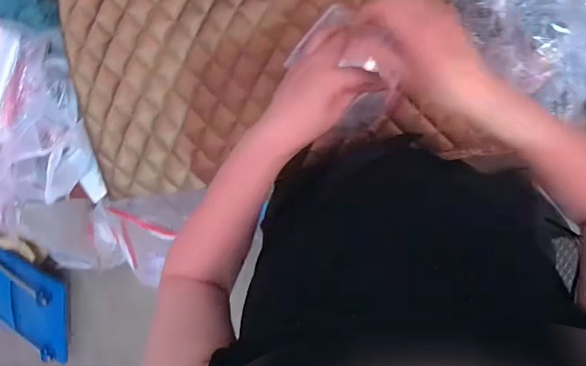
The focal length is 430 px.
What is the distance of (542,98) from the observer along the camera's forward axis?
566 mm

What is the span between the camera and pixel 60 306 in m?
1.62

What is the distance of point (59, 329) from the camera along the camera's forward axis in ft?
5.46

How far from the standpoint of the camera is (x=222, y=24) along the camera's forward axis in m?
0.61

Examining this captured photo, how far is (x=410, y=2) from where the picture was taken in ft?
1.03

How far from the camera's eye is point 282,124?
404mm

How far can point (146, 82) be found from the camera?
0.64 meters

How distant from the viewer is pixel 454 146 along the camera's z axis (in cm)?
63.0

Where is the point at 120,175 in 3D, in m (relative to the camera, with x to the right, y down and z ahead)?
(-0.298, -0.006, 0.691)

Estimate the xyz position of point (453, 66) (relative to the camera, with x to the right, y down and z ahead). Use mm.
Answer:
(129, -95, 320)

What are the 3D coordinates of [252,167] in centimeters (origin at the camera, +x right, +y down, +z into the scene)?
(-3.9, -1.4, 40.6)

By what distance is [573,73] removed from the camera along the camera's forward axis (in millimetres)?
529
